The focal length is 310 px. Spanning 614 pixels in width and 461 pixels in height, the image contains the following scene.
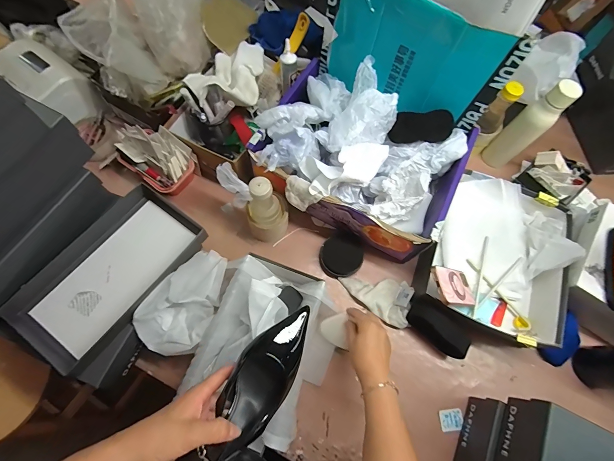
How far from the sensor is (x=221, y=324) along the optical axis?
550 mm

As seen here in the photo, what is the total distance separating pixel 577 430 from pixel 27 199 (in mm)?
850

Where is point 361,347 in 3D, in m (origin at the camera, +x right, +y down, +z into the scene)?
(0.086, 0.184, 0.490)

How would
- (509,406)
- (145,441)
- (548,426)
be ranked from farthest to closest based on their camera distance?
(509,406)
(548,426)
(145,441)

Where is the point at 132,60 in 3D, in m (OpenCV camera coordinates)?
(-0.372, -0.362, 0.659)

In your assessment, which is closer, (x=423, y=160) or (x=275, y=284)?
(x=275, y=284)

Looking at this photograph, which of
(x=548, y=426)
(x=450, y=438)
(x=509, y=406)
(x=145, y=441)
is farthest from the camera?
(x=450, y=438)

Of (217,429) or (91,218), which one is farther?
(91,218)

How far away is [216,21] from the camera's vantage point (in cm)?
76.4

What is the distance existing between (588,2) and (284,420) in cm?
251.4

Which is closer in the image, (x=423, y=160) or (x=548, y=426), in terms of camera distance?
(x=548, y=426)

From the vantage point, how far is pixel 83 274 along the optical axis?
55.7cm

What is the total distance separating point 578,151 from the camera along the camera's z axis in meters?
0.793

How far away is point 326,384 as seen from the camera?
599mm

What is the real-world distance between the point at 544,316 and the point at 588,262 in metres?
0.131

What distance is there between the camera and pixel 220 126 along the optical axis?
727mm

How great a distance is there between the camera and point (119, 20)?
63.5 cm

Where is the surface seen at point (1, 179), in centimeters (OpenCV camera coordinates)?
(-41.7, -7.0, 42.2)

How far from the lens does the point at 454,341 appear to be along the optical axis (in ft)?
1.914

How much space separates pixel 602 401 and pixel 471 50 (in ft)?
2.333

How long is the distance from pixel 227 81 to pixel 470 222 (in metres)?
0.647

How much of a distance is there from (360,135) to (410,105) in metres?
0.148

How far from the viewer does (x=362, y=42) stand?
0.611 metres
